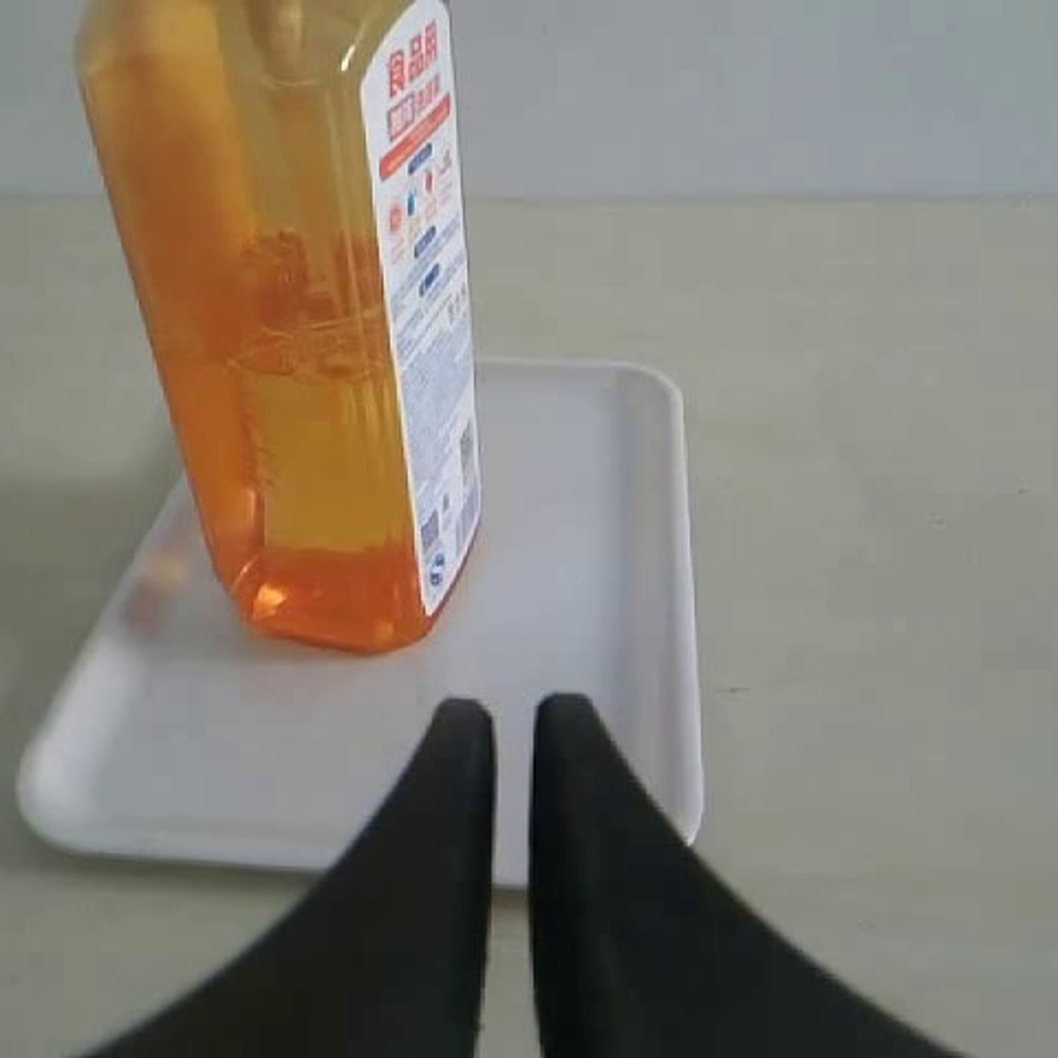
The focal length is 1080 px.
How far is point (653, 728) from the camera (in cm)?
33.0
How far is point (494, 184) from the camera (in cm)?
65.3
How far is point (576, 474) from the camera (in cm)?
43.3
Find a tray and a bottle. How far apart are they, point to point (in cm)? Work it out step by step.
Tray: pixel (201, 739), depth ≈ 32.9 cm
Bottle: pixel (274, 137), depth ≈ 25.5 cm
Offset in the image plane ≈ 16.3 cm
Depth offset = 32.9 − 25.5 = 7.4 cm
Total distance = √(offset in the image plane² + depth offset²) = √(16.3² + 7.4²) = 17.9 cm
